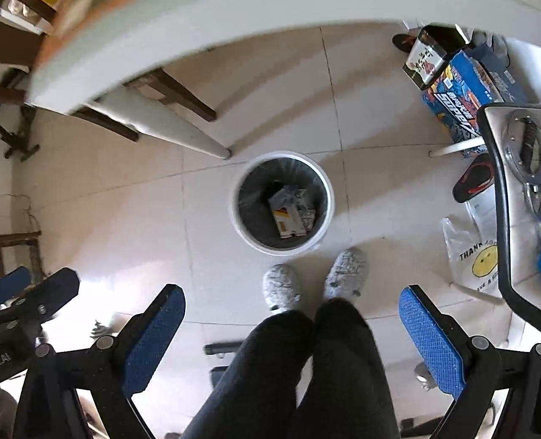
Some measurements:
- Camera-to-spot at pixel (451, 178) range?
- Around 72.9 cm
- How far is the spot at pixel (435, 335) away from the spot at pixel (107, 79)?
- Around 37.0 cm
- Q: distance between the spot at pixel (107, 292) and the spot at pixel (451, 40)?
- Around 166.2 cm
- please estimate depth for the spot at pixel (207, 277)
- Around 92.1 cm
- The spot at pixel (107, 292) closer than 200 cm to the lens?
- Yes
